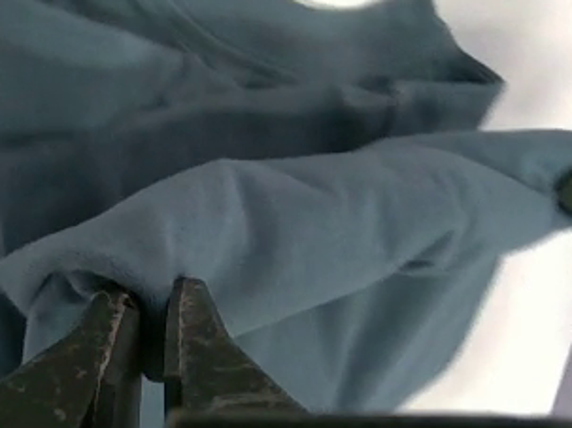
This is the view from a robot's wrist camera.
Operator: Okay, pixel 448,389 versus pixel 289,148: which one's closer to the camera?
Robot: pixel 289,148
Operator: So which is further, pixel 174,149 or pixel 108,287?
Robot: pixel 174,149
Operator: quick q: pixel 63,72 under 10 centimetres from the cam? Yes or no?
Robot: no
